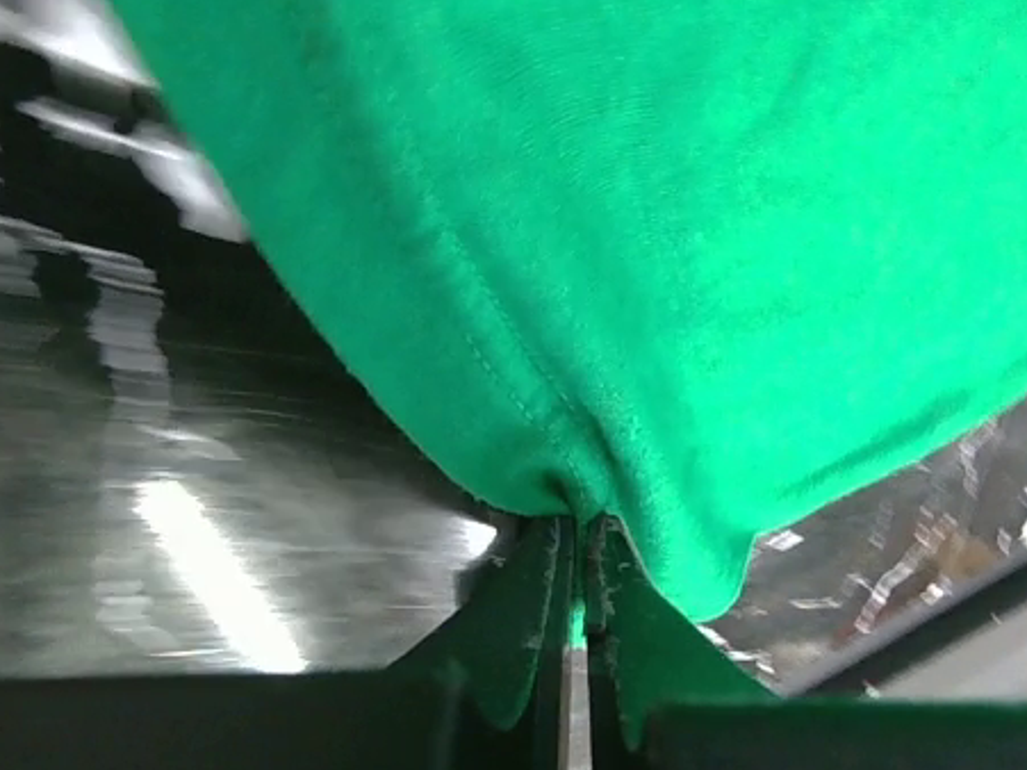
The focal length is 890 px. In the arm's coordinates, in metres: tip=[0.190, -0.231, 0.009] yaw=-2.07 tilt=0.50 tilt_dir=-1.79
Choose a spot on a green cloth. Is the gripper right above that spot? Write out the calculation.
Green cloth: at (691, 187)
Spot straight below the gripper: (570, 515)
Gap right in the picture ≈ 0.018 m
Gap up in the picture ≈ 0.057 m
Picture right, in the arm's axes = (cos(yaw), sin(yaw)) = (cos(-2.07), sin(-2.07)) = (-0.479, -0.878)
Picture up, in the arm's axes = (-sin(yaw), cos(yaw)) = (0.878, -0.479)
Move = gap right * picture right + gap up * picture up = 0.018 * (-0.479, -0.878) + 0.057 * (0.878, -0.479) = (0.041, -0.043) m
New position = tip + move = (0.190, -0.231) + (0.041, -0.043) = (0.231, -0.274) m
Length of the move = sqrt(0.041^2 + (-0.043)^2) = 0.059 m
Lined up (within 0.02 m)? 0.059 >= 0.02, so no
